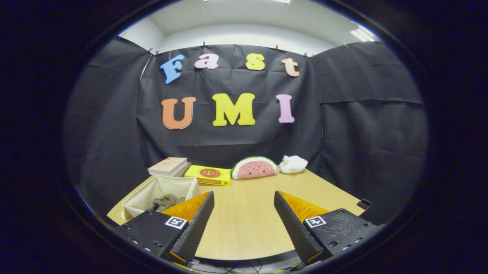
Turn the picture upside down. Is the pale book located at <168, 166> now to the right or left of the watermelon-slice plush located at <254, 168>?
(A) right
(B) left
A
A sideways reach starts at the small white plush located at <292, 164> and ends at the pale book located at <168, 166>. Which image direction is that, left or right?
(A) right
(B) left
B
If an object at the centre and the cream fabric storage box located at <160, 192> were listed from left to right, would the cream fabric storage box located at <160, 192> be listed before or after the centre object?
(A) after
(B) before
B
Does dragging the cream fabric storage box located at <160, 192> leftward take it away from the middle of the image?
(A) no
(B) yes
B
